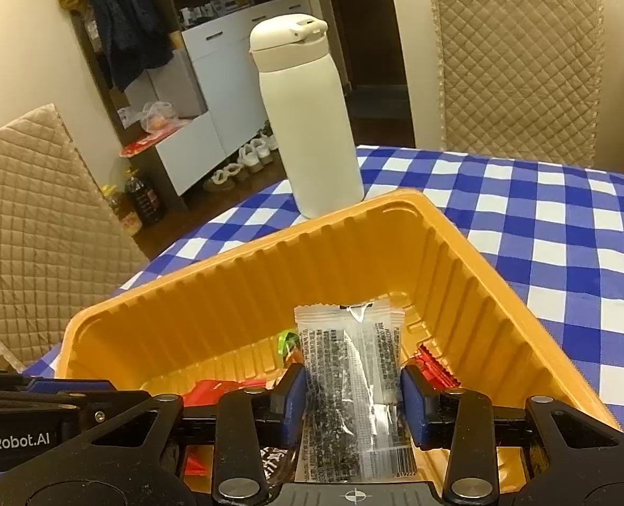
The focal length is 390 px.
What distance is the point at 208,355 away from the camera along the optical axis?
277mm

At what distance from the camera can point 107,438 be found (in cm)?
6.9

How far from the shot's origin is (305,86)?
298 millimetres

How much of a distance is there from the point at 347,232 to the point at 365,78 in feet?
9.85

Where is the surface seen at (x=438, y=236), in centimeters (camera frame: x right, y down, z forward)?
(7.3, -1.0, 22.3)

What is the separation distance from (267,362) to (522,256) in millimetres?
205

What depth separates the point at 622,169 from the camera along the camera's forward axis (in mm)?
928

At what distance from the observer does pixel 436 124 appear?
3.946 ft

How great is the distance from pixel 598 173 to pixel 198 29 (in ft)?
6.96

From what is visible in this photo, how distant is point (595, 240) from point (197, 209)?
2043 mm

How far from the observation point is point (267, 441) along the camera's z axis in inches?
3.48

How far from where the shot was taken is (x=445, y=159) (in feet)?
1.32

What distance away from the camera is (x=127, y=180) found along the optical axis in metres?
2.03

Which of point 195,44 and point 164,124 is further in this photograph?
point 164,124

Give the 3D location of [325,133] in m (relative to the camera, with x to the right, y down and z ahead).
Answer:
(0.010, -0.102, 0.327)

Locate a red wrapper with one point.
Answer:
(433, 370)

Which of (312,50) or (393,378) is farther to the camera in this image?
(312,50)

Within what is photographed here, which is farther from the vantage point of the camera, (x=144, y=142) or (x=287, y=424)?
(x=144, y=142)
